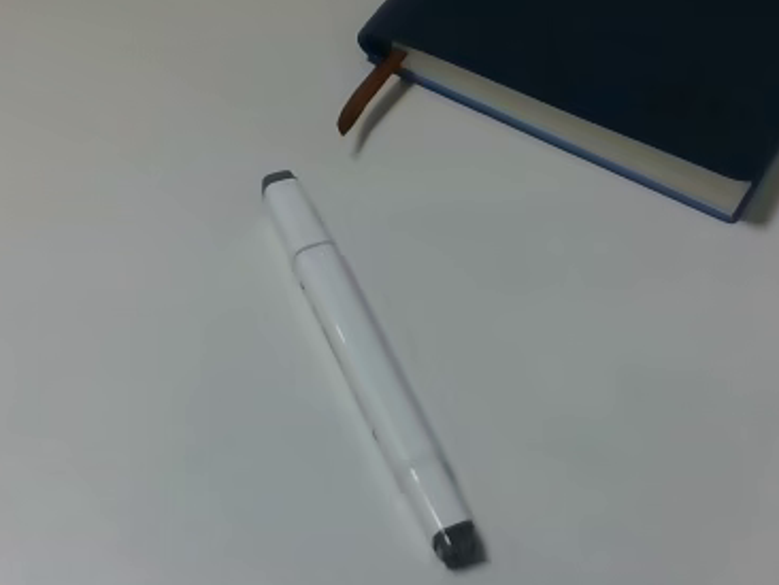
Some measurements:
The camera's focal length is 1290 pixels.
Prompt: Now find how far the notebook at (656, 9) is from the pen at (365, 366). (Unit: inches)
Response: 7.3 inches.

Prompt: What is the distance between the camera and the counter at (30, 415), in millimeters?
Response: 407 millimeters.

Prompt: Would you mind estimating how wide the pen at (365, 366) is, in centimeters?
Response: 1.7 centimeters.

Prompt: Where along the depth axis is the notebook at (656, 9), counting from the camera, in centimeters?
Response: 48.4 centimeters.

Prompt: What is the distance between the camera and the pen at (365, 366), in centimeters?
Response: 41.5 centimeters.

